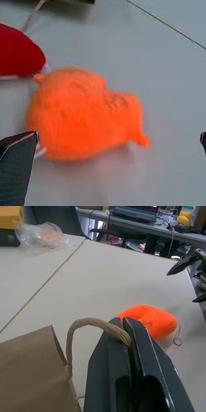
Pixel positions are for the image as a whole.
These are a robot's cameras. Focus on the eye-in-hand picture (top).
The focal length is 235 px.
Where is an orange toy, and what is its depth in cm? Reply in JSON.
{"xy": [81, 121], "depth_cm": 15.8}
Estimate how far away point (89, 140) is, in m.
0.158
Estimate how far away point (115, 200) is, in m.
0.174
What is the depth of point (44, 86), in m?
0.173
